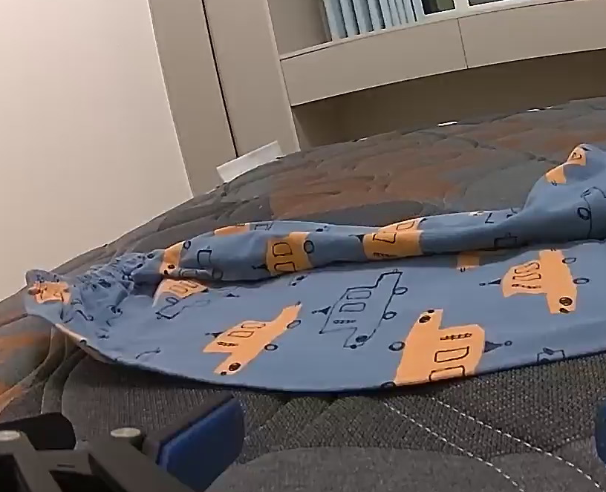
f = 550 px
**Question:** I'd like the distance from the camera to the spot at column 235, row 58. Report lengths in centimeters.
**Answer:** Maybe 212.7 cm.

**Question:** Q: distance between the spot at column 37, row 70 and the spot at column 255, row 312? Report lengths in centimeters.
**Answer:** My estimate is 174.2 cm.

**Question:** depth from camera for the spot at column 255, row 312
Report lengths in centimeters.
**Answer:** Roughly 40.0 cm.

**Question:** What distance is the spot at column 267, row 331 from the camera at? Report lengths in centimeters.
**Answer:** 35.8 cm, roughly.

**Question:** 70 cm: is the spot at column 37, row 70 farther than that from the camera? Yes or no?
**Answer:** Yes.

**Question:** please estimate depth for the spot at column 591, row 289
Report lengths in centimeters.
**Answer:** About 26.5 cm from the camera.

